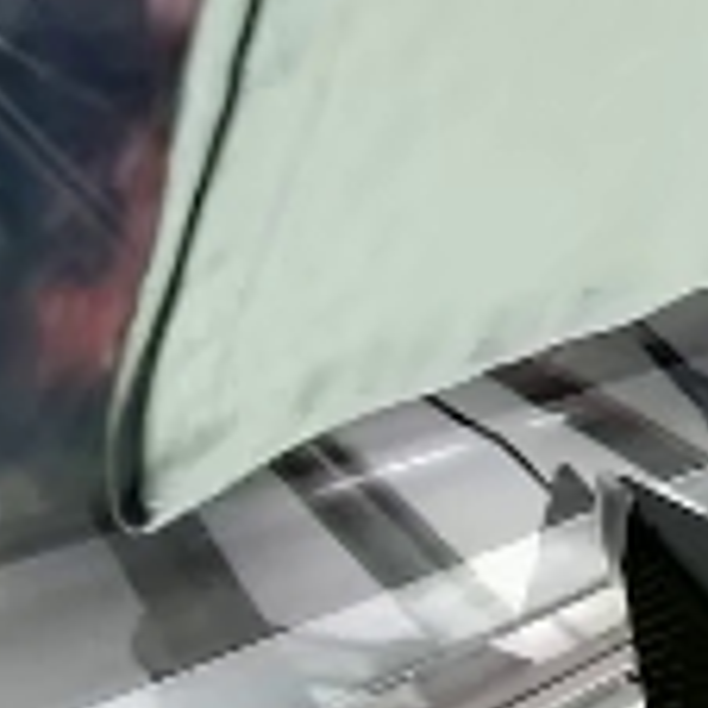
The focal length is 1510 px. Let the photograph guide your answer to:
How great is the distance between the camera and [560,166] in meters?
0.287

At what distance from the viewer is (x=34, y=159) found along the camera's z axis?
19.4 centimetres

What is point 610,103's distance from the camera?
0.284 metres

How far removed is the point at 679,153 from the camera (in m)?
0.315

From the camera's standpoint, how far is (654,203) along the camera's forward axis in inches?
12.68

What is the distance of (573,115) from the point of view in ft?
0.912
